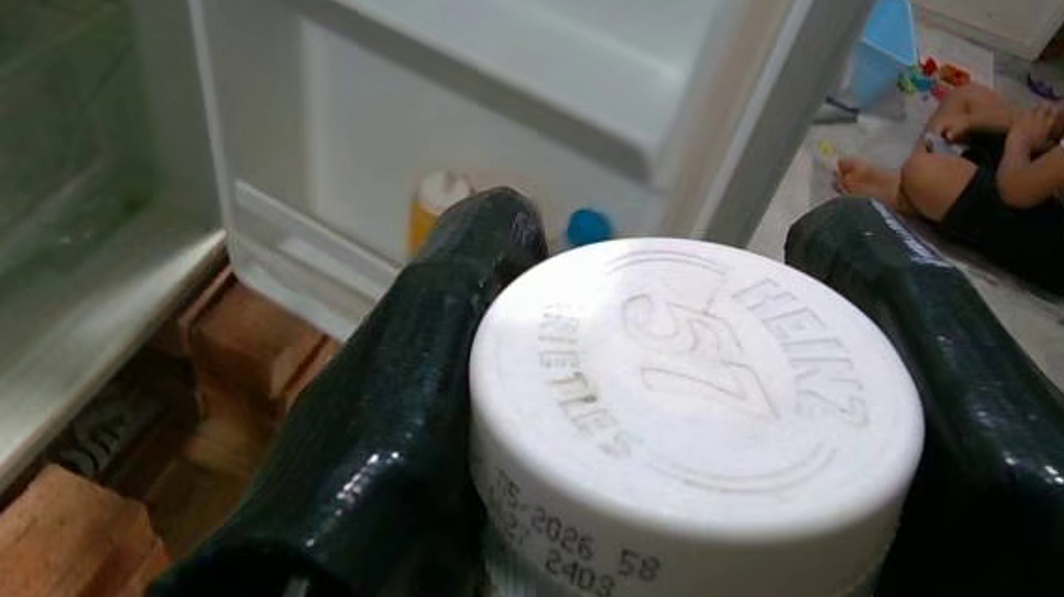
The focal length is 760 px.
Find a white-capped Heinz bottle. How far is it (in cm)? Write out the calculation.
Pixel: (697, 413)
Opposite edges: (471, 442), (924, 442)
Apparent size = 924 - 471 = 453 px
Actual size ≈ 3.6 cm
Depth = focal length × actual size / apparent size = 760 × 3.6 / 453 = 6.0 cm
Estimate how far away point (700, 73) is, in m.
0.387
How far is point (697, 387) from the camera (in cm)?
6.3
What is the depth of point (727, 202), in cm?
41.8
